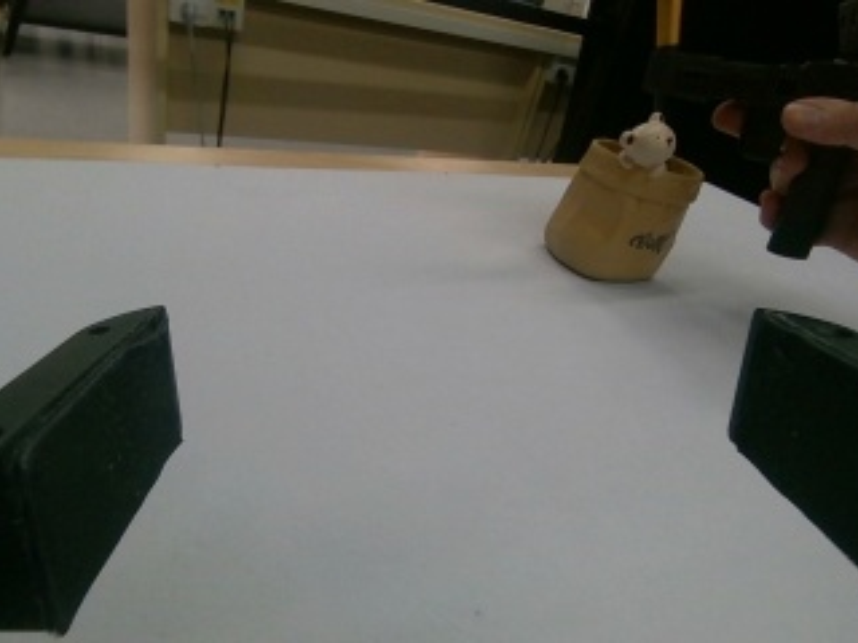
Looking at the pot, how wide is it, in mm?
76 mm
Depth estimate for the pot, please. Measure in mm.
360 mm
